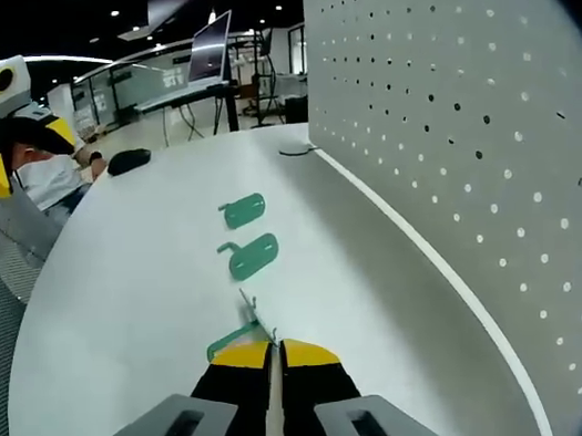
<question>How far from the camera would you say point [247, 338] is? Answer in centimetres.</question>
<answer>12.9 cm, roughly.</answer>
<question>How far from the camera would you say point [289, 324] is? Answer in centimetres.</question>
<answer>13.8 cm, roughly.</answer>
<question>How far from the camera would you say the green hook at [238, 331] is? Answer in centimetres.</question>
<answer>13.3 cm, roughly.</answer>
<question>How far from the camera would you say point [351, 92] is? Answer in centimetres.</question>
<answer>23.5 cm, roughly.</answer>
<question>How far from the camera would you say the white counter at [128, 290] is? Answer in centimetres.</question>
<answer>15.4 cm, roughly.</answer>
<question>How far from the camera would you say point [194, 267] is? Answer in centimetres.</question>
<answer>17.8 cm, roughly.</answer>
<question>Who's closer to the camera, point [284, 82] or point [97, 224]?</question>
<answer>Going with point [97, 224].</answer>
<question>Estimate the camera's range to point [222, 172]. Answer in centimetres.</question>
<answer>32.5 cm or so.</answer>
